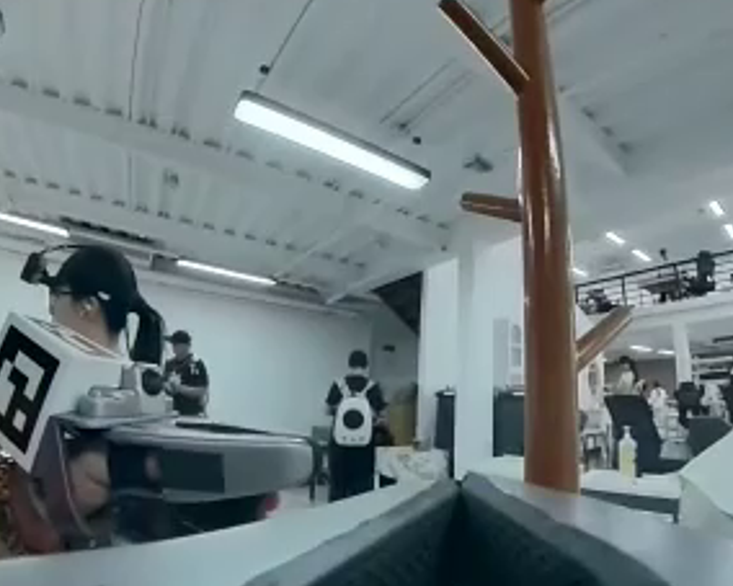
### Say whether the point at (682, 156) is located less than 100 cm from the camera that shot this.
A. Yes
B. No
B

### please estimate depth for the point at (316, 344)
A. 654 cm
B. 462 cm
B

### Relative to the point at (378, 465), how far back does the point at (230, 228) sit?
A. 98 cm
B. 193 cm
A

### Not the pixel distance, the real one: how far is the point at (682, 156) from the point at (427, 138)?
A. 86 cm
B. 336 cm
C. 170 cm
C

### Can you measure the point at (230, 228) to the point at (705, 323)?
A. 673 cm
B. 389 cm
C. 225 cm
A

